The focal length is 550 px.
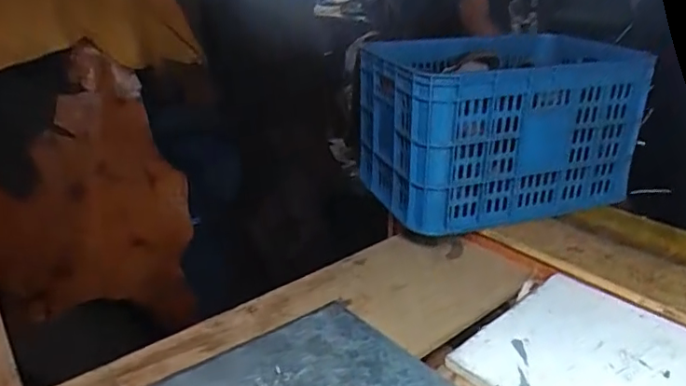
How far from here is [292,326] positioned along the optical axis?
0.904m

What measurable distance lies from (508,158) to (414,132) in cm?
19.3

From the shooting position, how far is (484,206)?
1.078 meters

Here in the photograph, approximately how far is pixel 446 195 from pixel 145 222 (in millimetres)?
877

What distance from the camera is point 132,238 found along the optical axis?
1508mm

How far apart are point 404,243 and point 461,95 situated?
0.341 m

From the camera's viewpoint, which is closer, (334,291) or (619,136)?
(334,291)

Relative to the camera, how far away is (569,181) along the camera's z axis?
1.121m

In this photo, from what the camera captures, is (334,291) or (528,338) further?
(334,291)

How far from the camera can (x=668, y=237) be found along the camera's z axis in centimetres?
103.4

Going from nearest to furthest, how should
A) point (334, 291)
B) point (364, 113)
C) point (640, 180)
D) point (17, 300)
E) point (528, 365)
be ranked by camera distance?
point (528, 365) → point (334, 291) → point (364, 113) → point (17, 300) → point (640, 180)

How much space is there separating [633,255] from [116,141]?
1.164 meters

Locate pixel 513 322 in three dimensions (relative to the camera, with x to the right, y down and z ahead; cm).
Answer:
(27.5, 20.8, 89.5)

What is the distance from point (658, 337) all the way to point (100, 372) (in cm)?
83.0

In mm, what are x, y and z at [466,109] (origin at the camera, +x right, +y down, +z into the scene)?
(215, -145, 967)

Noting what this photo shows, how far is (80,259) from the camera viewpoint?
4.787 ft

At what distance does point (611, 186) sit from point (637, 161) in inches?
51.06

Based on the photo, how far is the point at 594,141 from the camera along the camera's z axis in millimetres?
1100

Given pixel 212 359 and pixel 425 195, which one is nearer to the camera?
pixel 212 359

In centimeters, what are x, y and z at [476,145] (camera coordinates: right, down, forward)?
(24.4, -8.6, 101.1)

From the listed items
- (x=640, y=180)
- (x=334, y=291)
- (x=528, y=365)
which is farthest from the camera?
(x=640, y=180)

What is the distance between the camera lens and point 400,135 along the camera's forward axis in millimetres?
1056

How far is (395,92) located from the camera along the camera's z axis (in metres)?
1.054
